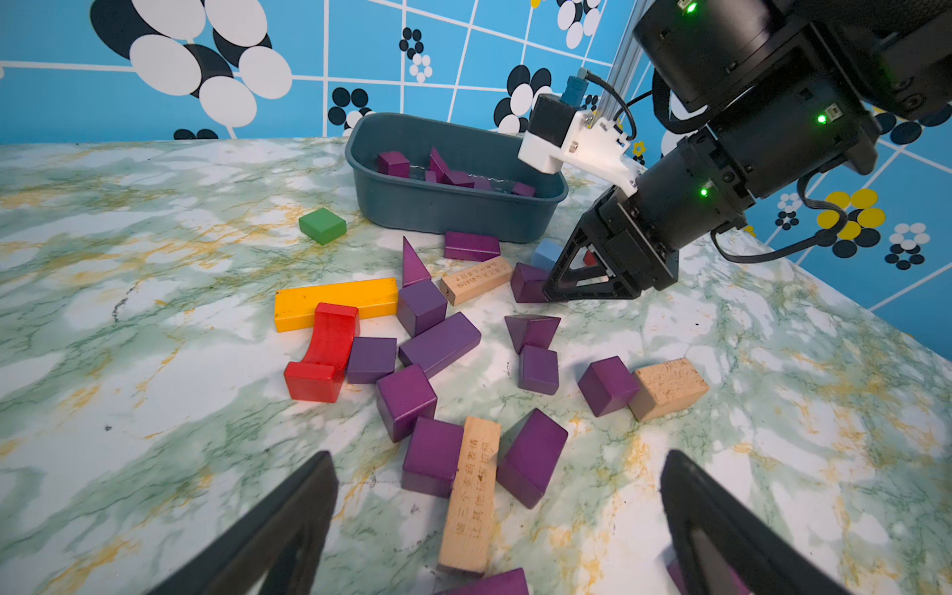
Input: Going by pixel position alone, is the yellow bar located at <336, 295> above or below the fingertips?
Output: Above.
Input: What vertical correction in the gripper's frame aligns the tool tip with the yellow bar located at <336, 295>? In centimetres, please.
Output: Down: 5 centimetres.
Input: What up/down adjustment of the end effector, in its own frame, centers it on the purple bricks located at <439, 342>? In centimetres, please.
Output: Down: 7 centimetres.
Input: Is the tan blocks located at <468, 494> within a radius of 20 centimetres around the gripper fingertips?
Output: Yes.
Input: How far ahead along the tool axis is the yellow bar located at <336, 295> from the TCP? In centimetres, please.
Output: 17 centimetres.
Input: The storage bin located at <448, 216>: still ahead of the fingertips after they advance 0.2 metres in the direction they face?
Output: Yes.
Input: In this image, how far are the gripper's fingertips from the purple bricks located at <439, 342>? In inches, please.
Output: 7 inches.
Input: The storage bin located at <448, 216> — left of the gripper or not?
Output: Yes.
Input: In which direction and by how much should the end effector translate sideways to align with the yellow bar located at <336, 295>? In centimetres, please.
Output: Left: 13 centimetres.
